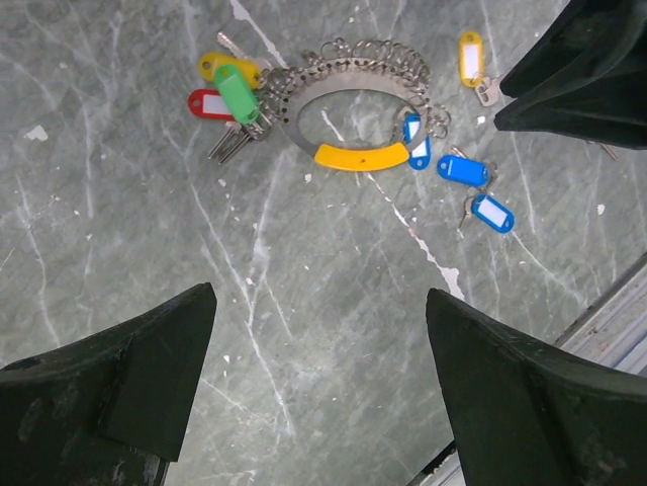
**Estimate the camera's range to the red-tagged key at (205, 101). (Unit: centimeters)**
30.9 cm, roughly.

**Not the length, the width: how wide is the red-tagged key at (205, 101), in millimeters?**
About 29 mm.

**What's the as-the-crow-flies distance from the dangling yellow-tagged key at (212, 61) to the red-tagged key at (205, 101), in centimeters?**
I'd say 3.2 cm.

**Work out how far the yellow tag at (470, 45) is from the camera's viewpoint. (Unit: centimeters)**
35.0 cm from the camera.

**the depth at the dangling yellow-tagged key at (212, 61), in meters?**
Estimated at 0.307 m.

